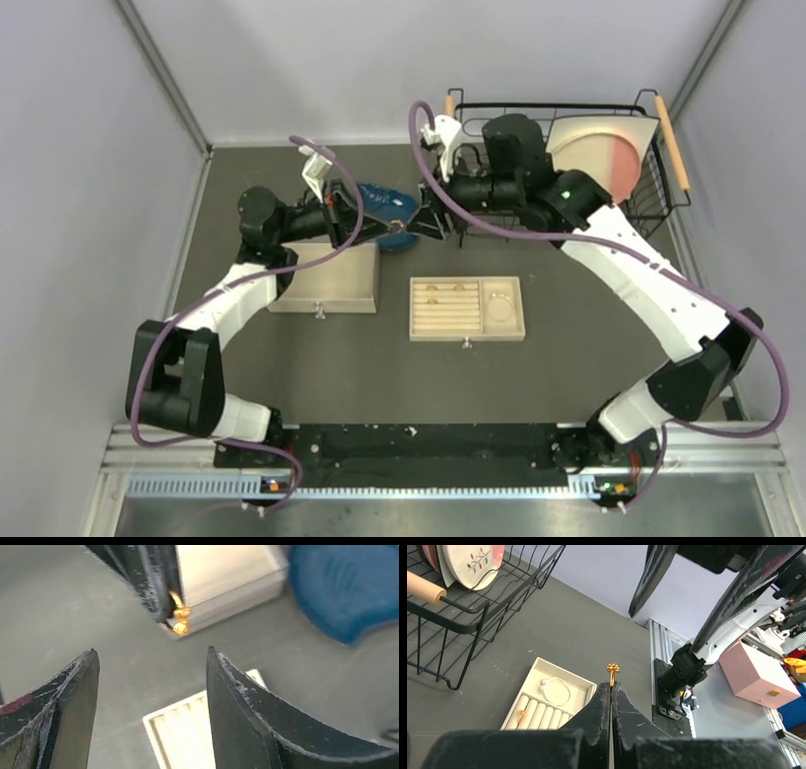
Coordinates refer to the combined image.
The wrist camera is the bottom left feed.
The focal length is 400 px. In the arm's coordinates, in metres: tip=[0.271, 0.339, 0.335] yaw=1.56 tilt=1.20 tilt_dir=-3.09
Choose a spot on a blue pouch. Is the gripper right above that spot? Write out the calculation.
Blue pouch: pixel (369, 556)
Where the gripper would land: (202, 712)
Offset right in the picture ≈ 0.195 m
Offset up in the picture ≈ 0.166 m
Picture right, in the arm's axes = (cos(yaw), sin(yaw)) = (cos(1.56), sin(1.56)) = (0.011, 1.000)
Picture up, in the arm's axes = (-sin(yaw), cos(yaw)) = (-1.000, 0.011)
Move = offset right × picture right + offset up × picture up = 0.195 × (0.011, 1.000) + 0.166 × (-1.000, 0.011) = (-0.164, 0.197) m
Target = tip + move = (0.271, 0.339) + (-0.164, 0.197) = (0.107, 0.536) m
Length of the move = √((-0.164)² + 0.197²) = 0.256 m
Lined up (within 0.02 m)? 0.256 ≥ 0.02, so no
